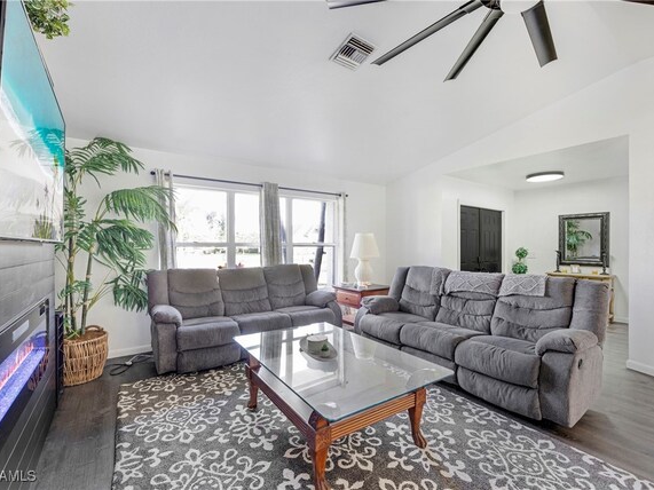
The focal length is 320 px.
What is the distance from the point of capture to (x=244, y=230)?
443 cm

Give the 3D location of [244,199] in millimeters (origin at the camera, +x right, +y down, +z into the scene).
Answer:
(-1142, -623, 4423)

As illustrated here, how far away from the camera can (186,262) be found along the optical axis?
404 centimetres

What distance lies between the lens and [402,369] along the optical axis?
79.2 inches

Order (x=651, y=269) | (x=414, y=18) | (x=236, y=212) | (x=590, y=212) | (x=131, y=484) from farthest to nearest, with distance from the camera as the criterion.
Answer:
(x=590, y=212)
(x=236, y=212)
(x=651, y=269)
(x=414, y=18)
(x=131, y=484)

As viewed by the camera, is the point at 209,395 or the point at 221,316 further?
the point at 221,316

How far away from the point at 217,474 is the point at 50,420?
4.38 ft

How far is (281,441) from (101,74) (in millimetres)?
2963

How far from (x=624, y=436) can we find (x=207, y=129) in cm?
423

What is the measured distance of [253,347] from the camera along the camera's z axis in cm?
235

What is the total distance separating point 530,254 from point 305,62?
554 centimetres

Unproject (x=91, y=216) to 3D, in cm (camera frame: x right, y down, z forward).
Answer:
(-251, -30, 339)

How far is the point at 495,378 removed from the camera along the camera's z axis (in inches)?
91.0

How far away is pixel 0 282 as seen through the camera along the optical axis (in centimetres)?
117

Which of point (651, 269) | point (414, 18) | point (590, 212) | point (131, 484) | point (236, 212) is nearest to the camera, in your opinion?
point (131, 484)

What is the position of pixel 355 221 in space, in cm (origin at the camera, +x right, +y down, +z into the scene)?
(48, -40, 548)

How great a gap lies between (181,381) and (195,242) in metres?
1.80

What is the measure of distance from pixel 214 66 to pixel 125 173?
5.79 ft

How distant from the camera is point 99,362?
2.86 meters

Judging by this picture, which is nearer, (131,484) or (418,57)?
(131,484)

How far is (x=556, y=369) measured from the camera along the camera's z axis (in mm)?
2088

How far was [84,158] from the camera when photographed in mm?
3047
